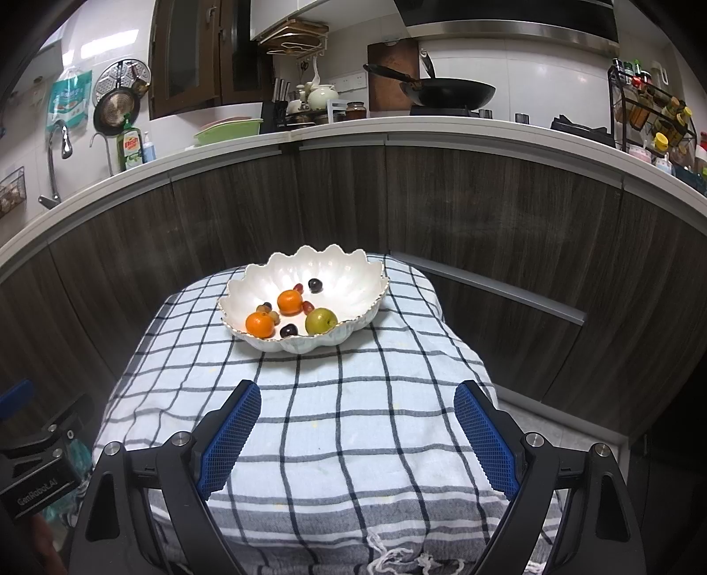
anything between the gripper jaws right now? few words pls No, the jaws are empty
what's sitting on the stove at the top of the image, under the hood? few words A black wok
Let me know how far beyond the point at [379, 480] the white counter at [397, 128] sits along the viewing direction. 333 mm
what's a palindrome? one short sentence A palindrome is a word or phrase that reads the same forwards and backwards.
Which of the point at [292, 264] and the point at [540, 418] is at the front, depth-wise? the point at [292, 264]
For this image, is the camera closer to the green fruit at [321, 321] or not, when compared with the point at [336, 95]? yes
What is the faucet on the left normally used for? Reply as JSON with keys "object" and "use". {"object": "faucet", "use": "supplying water for washing and rinsing"}
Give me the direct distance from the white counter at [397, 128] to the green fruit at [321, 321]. 510 mm
